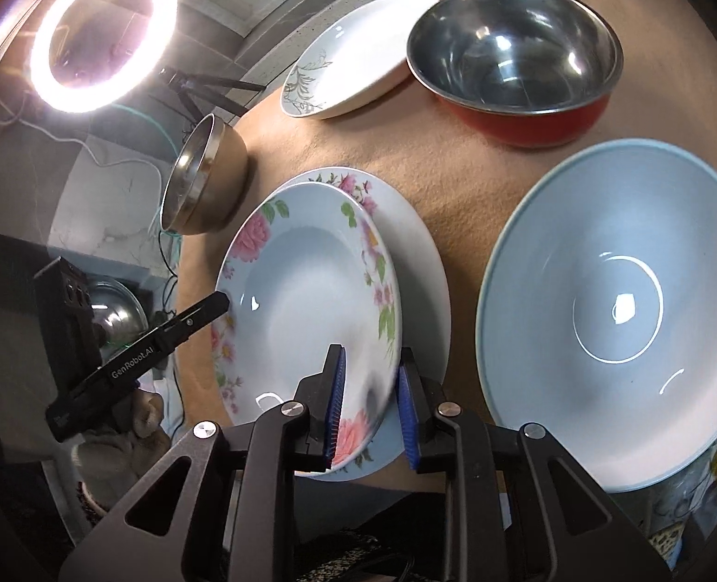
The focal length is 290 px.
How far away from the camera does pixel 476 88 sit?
117 millimetres

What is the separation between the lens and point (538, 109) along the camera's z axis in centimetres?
7.4

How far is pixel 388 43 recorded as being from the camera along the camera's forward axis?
193mm

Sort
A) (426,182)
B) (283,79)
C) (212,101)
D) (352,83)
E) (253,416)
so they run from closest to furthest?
(426,182) < (253,416) < (352,83) < (212,101) < (283,79)

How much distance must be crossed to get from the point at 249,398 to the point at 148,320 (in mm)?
607

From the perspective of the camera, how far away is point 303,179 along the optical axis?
185 mm

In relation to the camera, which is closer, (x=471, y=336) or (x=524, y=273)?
(x=524, y=273)

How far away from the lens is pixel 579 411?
0.082 meters

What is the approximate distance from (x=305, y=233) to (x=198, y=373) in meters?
0.258

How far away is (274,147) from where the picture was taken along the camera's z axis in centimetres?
26.6

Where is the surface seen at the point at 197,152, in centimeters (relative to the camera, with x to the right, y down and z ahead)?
(-20.7, -17.4, 29.2)

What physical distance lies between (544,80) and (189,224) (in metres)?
0.317

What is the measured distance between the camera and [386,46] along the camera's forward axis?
195 mm

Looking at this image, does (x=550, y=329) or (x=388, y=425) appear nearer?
(x=550, y=329)

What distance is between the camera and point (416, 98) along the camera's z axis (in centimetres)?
16.6

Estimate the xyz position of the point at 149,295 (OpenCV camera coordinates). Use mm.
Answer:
(-566, 17, 623)

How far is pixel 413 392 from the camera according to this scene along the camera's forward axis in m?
0.087

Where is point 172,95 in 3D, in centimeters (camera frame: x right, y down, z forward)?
(-30.0, -30.7, 30.1)

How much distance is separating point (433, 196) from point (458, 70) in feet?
0.254

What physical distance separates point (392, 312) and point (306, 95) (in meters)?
0.251

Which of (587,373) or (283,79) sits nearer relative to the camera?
(587,373)

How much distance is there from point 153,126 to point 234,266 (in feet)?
1.842

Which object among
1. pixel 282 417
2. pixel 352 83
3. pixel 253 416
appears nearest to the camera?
pixel 282 417
